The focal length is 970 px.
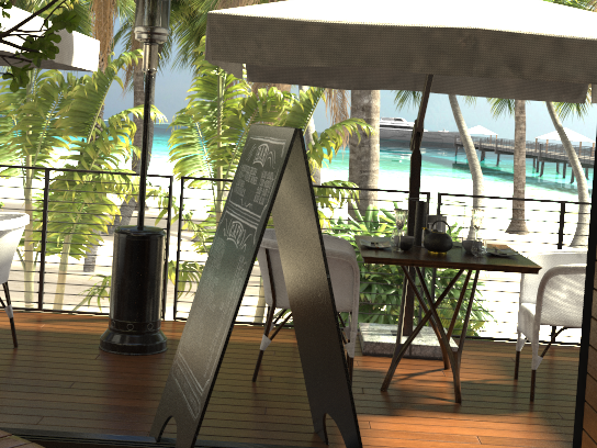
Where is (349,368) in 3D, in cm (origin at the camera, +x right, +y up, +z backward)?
(27, -77, -529)

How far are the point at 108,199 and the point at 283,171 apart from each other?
26.3 feet

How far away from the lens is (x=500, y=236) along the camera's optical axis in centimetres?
3653

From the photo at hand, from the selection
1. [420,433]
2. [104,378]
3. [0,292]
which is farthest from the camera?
[0,292]

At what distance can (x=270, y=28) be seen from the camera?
13.9 feet

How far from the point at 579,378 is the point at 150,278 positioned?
8.59ft

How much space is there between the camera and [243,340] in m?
6.26

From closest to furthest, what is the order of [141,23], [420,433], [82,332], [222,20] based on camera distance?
1. [222,20]
2. [420,433]
3. [141,23]
4. [82,332]

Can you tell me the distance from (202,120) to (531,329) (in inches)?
315

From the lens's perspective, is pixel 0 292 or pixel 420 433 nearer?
pixel 420 433

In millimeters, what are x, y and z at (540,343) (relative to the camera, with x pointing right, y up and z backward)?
(1654, -811, -6696)

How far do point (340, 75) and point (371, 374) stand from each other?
213cm

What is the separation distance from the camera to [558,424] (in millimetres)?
4889

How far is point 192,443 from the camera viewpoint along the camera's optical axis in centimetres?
361

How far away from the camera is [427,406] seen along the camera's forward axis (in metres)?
5.05

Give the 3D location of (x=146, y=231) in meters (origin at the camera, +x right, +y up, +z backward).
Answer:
(-0.89, -0.04, -5.72)

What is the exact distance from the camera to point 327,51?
13.9 feet

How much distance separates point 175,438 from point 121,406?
599 millimetres

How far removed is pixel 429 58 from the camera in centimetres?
424

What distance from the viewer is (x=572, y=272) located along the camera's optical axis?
16.8 ft

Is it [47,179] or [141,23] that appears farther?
[47,179]

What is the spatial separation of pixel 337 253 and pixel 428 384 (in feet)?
3.16

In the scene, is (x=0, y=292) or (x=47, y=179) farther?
(x=0, y=292)
